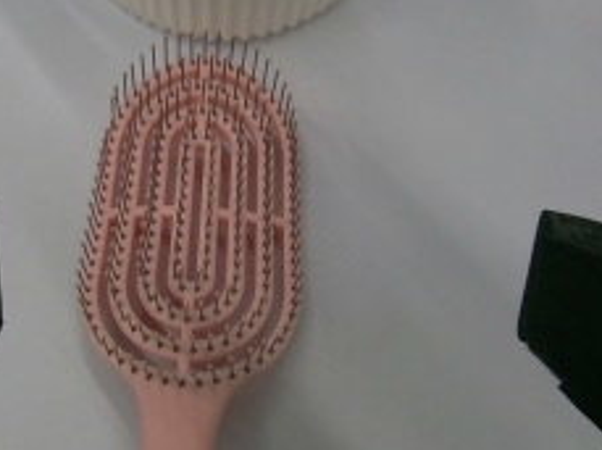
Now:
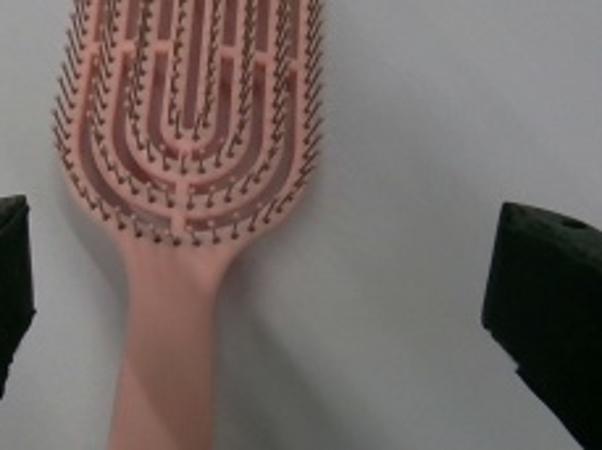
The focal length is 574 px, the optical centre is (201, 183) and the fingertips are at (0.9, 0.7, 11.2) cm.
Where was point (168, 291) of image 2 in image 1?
[175, 428]
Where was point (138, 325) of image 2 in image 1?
out of view
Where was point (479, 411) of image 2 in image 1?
out of view
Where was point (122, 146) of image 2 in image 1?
[134, 298]
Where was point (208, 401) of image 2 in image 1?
out of view
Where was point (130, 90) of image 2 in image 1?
[140, 251]
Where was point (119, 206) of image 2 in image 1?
[132, 352]
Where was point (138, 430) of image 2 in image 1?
out of view
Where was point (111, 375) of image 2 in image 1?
out of view
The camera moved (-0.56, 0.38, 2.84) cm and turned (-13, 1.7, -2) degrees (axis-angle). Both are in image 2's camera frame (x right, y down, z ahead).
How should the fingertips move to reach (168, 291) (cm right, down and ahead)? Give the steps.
In image 1: (175, 428)
Lens distortion: small
With the camera's turn undone = (175, 428) rotated by (13, -1.7, 2) degrees = (154, 284)
Disparity in x = 154 − 168 = -14 px
Pixels from centre = 154 − 201 = -47 px
Depth = (focal length × move right − pixels from centre × move ahead) ÷ disparity = (574 × (-0.56) − (-47) × 2.84) ÷ (-14) = (-321.44 − (-133.48)) ÷ (-14) = -187.96 ÷ (-14) = 13.4 cm
Right of the camera = (x − centre x) × depth ÷ focal length = (168 − 201) × 13.4 ÷ 574 = -0.8 cm
Down from the camera = (y − centre y) × depth ÷ focal length = (291 − 183) × 13.4 ÷ 574 = 2.5 cm
Offset = (right, down, depth) − fingertips = (-0.8, 2.5, 13.4) − (0.9, 0.7, 11.2) = (-1.7, 1.8, 2.2) cm
Would the fingertips close on that exact spot? no
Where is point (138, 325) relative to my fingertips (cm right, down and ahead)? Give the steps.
In image 1: out of view, so can't triangulate
Depth by eye ≈ 13.1 cm
Right of the camera = (x − centre x) × depth ÷ focal length = (138 − 201) × 13.1 ÷ 574 = -1.4 cm
Down from the camera = (y − centre y) × depth ÷ focal length = (325 − 183) × 13.1 ÷ 574 = 3.2 cm
Offset = (right, down, depth) − fingertips = (-1.4, 3.2, 13.1) − (0.9, 0.7, 11.2) = (-2.3, 2.5, 1.9) cm
Would the fingertips close on that exact spot? no
